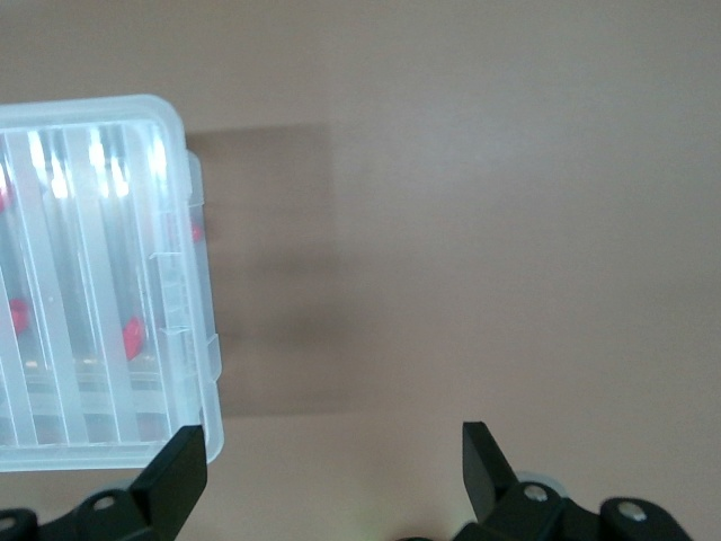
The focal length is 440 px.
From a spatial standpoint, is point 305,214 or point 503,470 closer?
point 503,470

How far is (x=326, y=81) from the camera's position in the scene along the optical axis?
564 mm

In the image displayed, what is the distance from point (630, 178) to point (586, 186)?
5.7cm

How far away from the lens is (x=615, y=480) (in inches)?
25.45

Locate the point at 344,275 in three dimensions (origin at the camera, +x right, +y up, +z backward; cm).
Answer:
(-2.7, -0.5, -61.1)

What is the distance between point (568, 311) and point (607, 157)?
0.693 ft

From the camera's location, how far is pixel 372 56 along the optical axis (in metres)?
0.555

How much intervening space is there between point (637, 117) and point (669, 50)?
3.35 inches

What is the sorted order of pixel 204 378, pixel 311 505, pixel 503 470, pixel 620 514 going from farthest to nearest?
pixel 311 505, pixel 204 378, pixel 503 470, pixel 620 514

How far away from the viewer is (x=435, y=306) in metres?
0.612

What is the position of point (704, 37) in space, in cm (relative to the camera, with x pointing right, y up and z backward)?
(41.9, 28.8, -53.2)

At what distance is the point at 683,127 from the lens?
21.74 inches

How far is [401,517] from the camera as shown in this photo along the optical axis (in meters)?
0.677

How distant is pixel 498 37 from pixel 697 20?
23.9 centimetres

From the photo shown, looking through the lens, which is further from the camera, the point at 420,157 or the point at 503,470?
the point at 420,157

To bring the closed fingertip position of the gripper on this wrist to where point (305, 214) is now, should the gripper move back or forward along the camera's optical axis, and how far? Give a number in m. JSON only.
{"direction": "forward", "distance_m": 0.434}

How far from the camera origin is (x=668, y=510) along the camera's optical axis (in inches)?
25.64

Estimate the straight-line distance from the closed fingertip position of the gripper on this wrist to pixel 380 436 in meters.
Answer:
0.525

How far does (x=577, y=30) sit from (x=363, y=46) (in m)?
0.267

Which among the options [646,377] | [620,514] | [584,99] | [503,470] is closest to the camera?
[620,514]

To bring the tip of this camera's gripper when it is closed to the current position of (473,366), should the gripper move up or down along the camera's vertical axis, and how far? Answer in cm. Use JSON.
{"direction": "down", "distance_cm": 7.6}

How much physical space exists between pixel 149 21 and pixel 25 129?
0.766ft

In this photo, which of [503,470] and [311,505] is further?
[311,505]

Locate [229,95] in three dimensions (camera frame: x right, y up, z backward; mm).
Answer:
(-177, 234, -572)

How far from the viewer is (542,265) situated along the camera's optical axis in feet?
1.948

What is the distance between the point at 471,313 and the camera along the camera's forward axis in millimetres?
611

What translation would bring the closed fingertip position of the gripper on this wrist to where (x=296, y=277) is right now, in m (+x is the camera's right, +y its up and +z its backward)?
(-0.083, 0.052, -0.451)
